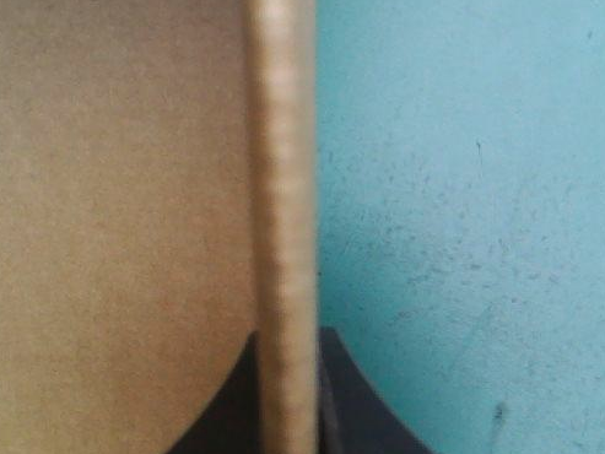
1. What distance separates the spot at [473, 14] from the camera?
~36.5 cm.
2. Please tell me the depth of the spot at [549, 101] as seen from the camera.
~34.9 cm.
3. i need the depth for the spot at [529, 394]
~32.5 cm.
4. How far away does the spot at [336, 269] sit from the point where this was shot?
~35.5 cm.
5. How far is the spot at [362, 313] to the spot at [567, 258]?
~11.4 cm.
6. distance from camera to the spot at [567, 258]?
~33.3 cm.
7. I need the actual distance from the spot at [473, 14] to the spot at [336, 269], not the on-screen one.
~17.3 cm.
